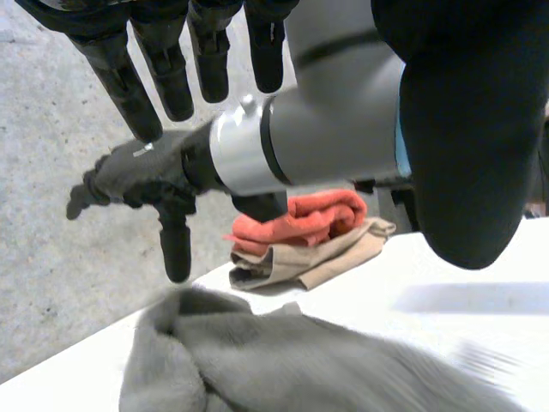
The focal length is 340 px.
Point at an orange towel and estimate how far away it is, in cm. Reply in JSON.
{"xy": [321, 216], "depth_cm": 50.3}
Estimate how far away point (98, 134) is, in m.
0.70
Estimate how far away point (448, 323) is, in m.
0.30
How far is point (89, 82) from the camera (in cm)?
70.6
